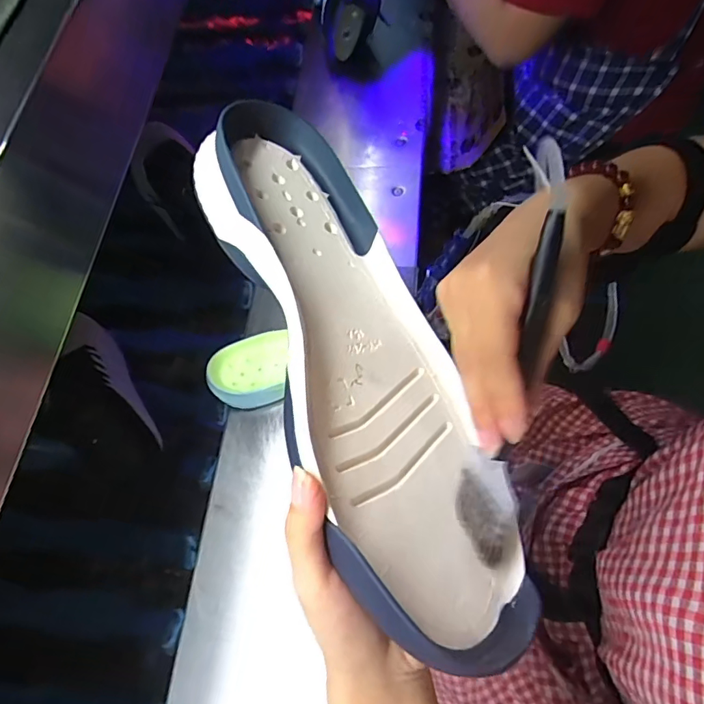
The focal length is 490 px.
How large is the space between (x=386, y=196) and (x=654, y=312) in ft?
1.388

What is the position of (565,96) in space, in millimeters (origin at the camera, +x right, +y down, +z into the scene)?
(353, -424, 805)

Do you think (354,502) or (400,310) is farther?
(400,310)

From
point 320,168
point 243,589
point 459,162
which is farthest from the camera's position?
point 459,162

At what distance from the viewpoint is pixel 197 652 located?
0.537 m

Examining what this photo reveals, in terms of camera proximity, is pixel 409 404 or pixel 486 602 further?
pixel 409 404

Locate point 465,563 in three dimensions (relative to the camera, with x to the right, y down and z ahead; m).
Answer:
(0.057, 0.107, 0.246)

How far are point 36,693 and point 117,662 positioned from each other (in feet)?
0.305

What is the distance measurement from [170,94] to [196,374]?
2.136ft

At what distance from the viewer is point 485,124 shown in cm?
96.1

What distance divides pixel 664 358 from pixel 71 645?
807mm

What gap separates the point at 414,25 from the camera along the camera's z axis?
0.948 metres

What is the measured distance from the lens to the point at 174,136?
33.36 inches

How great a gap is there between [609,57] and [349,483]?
2.610 feet

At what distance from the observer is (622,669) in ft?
0.995

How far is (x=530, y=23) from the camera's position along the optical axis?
2.038 ft

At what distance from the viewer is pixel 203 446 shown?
75.0cm

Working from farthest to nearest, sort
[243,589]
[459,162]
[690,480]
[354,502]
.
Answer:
[459,162]
[243,589]
[690,480]
[354,502]

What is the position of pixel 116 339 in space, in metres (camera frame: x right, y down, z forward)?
(-0.379, -0.019, 0.781)

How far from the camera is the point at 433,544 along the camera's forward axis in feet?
0.804

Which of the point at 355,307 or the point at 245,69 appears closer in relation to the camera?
the point at 355,307

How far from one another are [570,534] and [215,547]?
39.3cm

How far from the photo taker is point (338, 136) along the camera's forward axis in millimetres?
828
